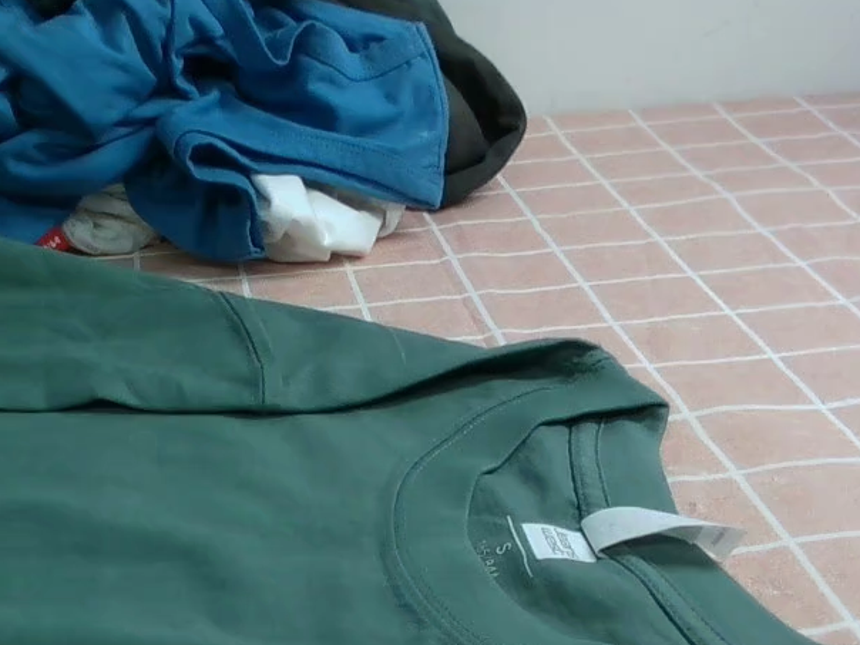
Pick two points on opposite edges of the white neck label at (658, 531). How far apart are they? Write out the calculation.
True size: about 4.7 cm
Opposite edges: (581, 526), (741, 538)
Size in pixels = sqrt((741 - 581)^2 + (538 - 526)^2) = 160 px
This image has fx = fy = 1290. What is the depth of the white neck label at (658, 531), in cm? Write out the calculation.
Distance = focal length * true size / size in pixels = 1290 * 4.7 / 160 = 37.9 cm
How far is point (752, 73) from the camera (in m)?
0.74
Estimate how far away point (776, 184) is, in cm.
64.5
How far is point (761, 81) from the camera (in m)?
0.75
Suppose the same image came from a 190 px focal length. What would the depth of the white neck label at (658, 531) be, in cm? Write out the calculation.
Distance = focal length * true size / size in pixels = 190 * 4.7 / 160 = 5.6 cm
